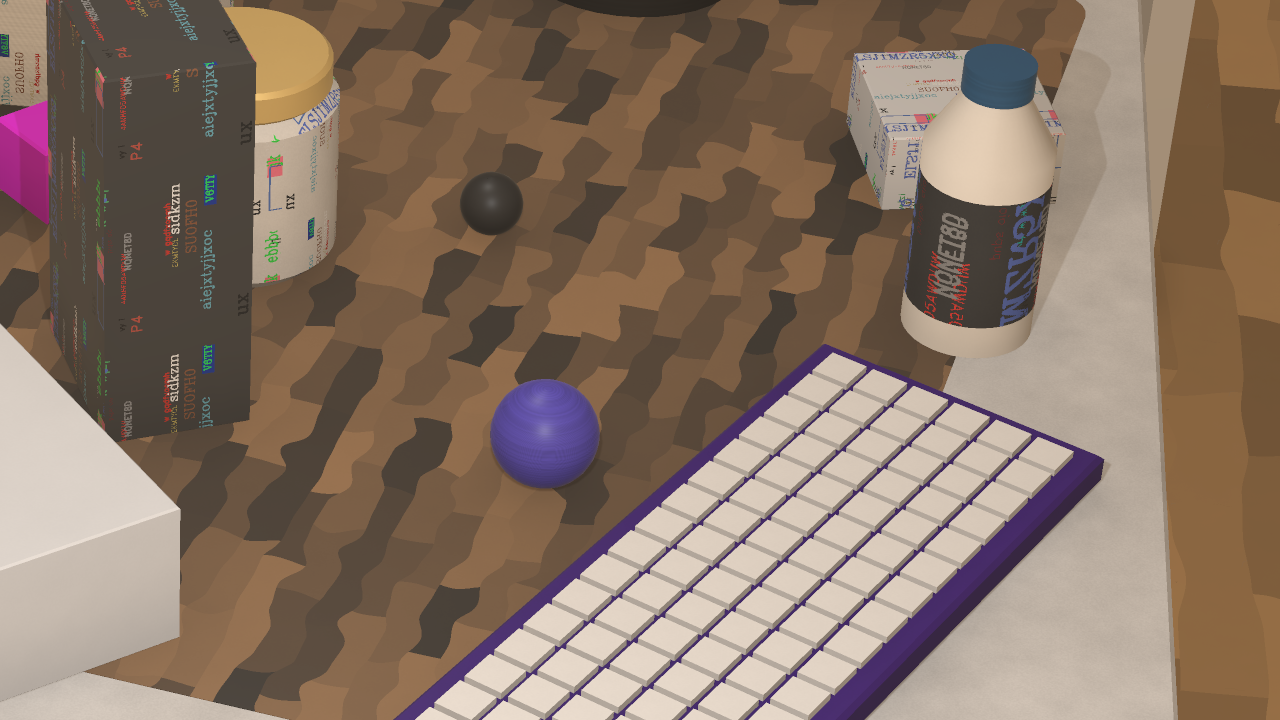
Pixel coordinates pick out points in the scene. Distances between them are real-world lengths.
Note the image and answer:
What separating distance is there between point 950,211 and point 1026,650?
0.692 ft

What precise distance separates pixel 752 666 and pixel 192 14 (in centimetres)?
32.9

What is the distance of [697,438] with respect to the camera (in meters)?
1.647

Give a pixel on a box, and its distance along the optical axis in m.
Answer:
(151, 210), 1.562 m

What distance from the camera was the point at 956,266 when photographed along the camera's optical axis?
5.528 ft

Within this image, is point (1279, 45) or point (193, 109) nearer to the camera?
point (193, 109)

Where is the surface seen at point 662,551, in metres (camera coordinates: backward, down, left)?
(-1.558, 0.072, -0.009)

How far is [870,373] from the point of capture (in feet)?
5.458

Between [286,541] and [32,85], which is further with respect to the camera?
[32,85]

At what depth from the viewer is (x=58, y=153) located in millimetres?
1613

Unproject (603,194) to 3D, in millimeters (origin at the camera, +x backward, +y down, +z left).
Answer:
(-1793, -72, 16)

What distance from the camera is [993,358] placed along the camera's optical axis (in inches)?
67.30

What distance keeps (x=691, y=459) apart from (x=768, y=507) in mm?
46

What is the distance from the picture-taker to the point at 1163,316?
338.8cm

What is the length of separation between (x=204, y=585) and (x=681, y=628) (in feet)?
0.597

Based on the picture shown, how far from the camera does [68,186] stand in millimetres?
1605

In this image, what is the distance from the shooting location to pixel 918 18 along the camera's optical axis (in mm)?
1941

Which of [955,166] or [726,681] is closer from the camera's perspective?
[726,681]
